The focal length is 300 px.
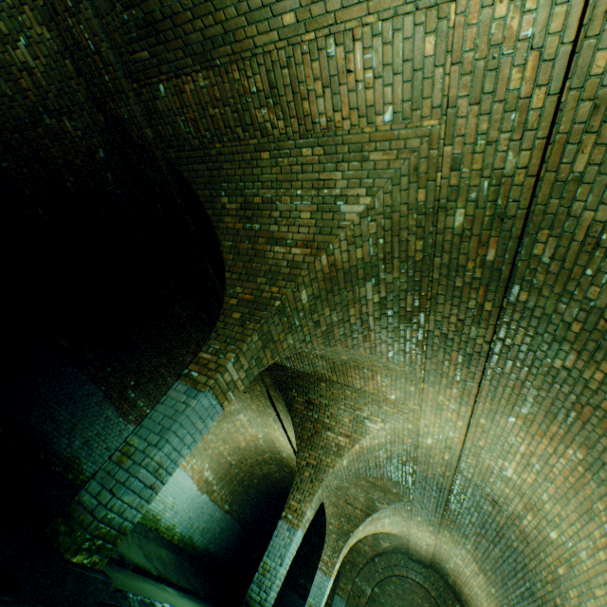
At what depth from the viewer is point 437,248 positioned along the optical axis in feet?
11.9

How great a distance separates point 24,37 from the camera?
4359 millimetres

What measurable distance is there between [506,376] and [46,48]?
324 inches

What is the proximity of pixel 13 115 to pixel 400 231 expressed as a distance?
6279 millimetres

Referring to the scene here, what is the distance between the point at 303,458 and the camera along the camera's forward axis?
7281 mm

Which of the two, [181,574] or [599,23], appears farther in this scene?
[181,574]

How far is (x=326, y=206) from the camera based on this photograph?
376 cm

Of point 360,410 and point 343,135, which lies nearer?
point 343,135

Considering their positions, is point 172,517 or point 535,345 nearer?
point 535,345

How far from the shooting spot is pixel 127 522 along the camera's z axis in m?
2.74

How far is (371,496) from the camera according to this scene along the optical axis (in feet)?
32.5

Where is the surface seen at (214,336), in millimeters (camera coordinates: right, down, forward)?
(-1137, 420, 3893)

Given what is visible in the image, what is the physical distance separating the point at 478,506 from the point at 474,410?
3.50m

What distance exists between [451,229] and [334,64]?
82.6 inches

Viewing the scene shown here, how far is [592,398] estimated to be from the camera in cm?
349

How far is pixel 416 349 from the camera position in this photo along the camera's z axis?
497 cm

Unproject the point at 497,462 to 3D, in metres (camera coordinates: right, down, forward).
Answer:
(3.59, 2.94, 5.62)

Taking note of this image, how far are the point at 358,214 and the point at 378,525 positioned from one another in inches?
459

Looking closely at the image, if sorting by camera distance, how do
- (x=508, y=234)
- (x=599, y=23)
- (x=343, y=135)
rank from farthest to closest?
(x=343, y=135) > (x=508, y=234) > (x=599, y=23)

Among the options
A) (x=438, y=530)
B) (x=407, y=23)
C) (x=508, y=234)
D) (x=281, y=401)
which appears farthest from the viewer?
(x=438, y=530)

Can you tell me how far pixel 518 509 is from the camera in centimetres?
568

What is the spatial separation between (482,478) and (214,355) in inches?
245

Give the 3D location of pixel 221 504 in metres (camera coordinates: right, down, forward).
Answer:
(-3.31, 8.10, 12.26)
